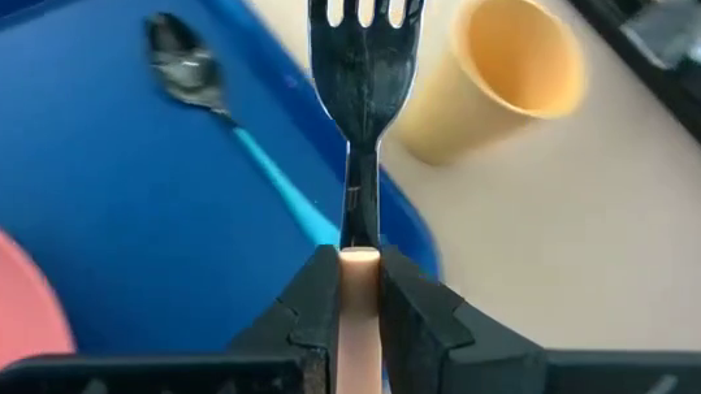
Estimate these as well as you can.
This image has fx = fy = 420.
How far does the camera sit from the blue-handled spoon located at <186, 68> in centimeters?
29.5 cm
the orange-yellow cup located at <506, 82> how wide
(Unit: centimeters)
6.5 cm
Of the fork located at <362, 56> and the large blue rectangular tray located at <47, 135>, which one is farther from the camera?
The large blue rectangular tray
